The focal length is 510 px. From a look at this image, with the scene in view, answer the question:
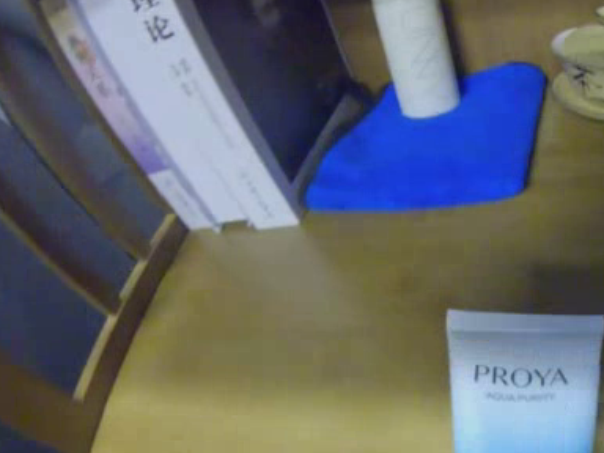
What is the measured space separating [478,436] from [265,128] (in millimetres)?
243

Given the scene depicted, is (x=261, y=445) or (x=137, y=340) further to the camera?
(x=137, y=340)

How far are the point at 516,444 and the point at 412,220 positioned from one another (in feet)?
0.646

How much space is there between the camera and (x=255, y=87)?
294 mm

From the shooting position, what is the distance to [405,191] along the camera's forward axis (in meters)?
0.293

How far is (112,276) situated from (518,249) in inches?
10.28

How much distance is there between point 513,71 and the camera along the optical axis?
34.6 cm

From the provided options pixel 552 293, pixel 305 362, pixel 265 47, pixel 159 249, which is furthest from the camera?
pixel 159 249

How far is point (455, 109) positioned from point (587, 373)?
0.922ft

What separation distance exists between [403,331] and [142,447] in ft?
0.560

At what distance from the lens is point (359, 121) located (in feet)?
1.197

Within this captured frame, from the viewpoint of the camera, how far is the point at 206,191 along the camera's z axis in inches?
13.34

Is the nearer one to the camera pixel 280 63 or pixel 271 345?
pixel 271 345

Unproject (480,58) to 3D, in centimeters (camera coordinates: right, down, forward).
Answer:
(12.3, -15.3, 35.9)

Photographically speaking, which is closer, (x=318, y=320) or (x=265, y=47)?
(x=318, y=320)

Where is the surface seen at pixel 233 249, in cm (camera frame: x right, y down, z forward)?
(-4.7, 1.6, 34.2)

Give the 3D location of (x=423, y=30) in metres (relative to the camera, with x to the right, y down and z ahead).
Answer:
(0.066, -0.152, 0.313)

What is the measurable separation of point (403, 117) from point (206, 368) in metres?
0.232

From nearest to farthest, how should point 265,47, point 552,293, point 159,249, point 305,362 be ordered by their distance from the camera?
point 552,293 < point 305,362 < point 265,47 < point 159,249

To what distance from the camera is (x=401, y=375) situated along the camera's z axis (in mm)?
213

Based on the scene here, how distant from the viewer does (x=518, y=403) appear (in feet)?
0.337

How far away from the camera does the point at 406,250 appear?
0.270m

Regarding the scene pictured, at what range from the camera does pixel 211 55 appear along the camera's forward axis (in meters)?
0.256
